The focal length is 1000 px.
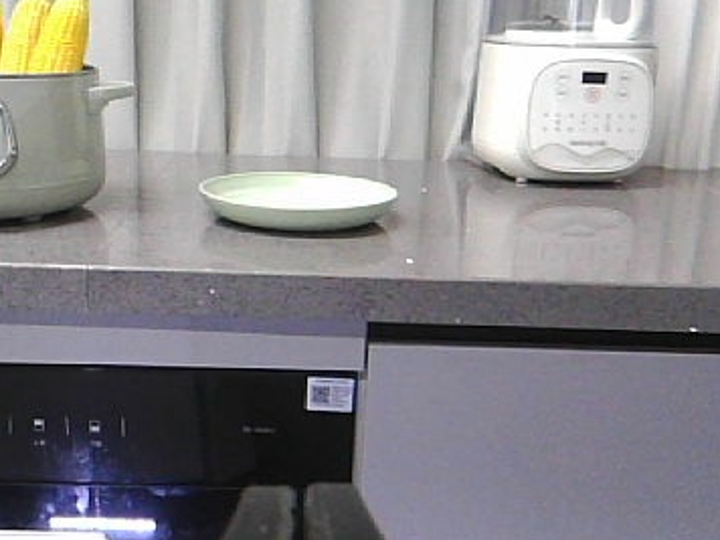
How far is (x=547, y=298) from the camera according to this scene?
0.82 m

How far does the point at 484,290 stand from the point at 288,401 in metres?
0.19

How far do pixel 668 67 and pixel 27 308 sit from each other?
3.186 ft

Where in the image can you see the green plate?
(300,199)

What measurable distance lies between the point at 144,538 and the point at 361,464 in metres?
0.20

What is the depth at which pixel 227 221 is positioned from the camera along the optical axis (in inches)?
38.18

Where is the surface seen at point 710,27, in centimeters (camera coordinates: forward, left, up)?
(139.1, -46.9, 32.4)

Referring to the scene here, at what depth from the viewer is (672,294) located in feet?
2.69

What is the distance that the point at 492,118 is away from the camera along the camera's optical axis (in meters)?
1.27

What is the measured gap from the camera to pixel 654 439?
2.840 ft

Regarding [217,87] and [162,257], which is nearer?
[162,257]

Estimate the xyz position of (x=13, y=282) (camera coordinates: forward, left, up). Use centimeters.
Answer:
(78.6, 27.5, -1.0)

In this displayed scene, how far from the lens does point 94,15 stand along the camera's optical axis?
1.34 meters

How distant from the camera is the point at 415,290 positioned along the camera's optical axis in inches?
31.82

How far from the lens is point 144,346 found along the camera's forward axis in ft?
2.69

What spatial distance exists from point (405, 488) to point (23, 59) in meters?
0.57

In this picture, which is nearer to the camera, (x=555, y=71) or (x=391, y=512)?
(x=391, y=512)
